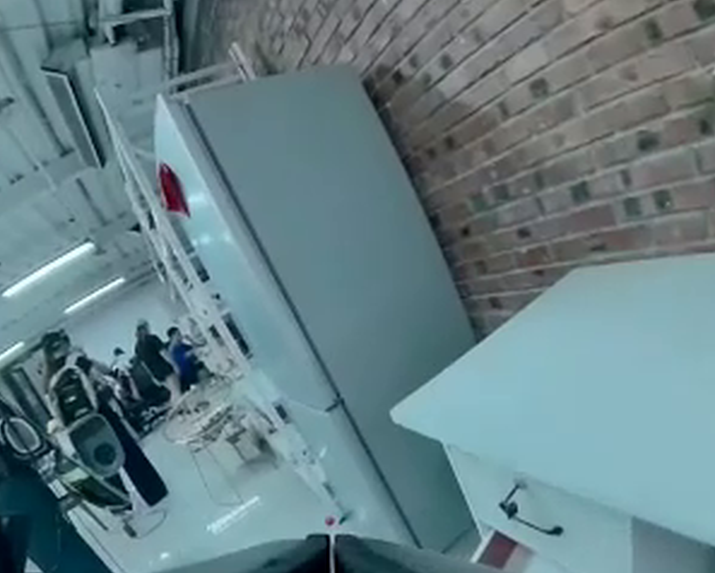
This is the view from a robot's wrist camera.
How far off is the spot at (x=605, y=297) from whoever took this picture?
Options: 617 millimetres | 1147 millimetres
617 millimetres
Tell which is farther away: the spot at (x=193, y=530) or the spot at (x=251, y=30).
Options: the spot at (x=251, y=30) | the spot at (x=193, y=530)
the spot at (x=193, y=530)
Which is nearer in depth, the spot at (x=473, y=251) or the spot at (x=75, y=229)?
Options: the spot at (x=473, y=251) | the spot at (x=75, y=229)
the spot at (x=473, y=251)
closest to cam between the spot at (x=388, y=299) and the spot at (x=578, y=340)?
Options: the spot at (x=578, y=340) | the spot at (x=388, y=299)
the spot at (x=578, y=340)
The spot at (x=193, y=530) from the spot at (x=251, y=30), distance?
Options: 2620 millimetres | 1332 millimetres | 677 millimetres
2620 millimetres
Estimate, in the real 3D scene, the distance from the spot at (x=605, y=297) to the spot at (x=388, y=299).
Options: 1060 millimetres | 516 millimetres | 1520 millimetres | 739 millimetres
516 millimetres
